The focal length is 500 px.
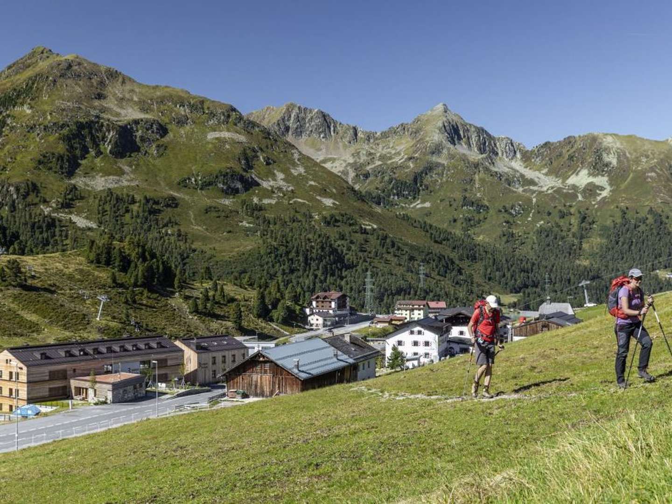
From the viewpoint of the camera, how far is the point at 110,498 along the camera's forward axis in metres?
16.6

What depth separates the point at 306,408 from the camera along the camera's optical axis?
97.0 feet

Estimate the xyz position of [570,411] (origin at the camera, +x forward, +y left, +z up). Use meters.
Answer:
(14.88, -6.92, -4.70)

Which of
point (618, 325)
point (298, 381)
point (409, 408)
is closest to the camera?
point (618, 325)

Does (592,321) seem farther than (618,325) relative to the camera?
Yes

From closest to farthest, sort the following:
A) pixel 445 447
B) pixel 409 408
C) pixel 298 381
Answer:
1. pixel 445 447
2. pixel 409 408
3. pixel 298 381

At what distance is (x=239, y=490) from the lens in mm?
13906

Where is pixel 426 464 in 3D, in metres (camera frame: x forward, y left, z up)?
(12.40, -2.22, -5.22)

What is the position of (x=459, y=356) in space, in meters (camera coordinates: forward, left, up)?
(48.88, -12.00, -10.11)

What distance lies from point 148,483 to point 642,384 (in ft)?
55.2

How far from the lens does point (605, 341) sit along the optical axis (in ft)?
101

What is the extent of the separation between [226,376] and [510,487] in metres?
68.4

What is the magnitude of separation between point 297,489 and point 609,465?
8614 millimetres

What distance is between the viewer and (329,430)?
65.1 feet

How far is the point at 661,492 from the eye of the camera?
17.3 feet

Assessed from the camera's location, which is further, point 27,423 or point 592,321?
point 27,423

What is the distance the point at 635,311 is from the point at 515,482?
37.9ft

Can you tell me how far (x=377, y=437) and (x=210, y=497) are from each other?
5.63m

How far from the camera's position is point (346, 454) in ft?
50.3

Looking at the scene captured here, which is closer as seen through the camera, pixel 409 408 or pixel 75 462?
pixel 409 408

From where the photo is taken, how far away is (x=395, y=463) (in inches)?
520

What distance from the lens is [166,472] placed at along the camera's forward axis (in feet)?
61.3

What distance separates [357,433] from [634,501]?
13.7 m
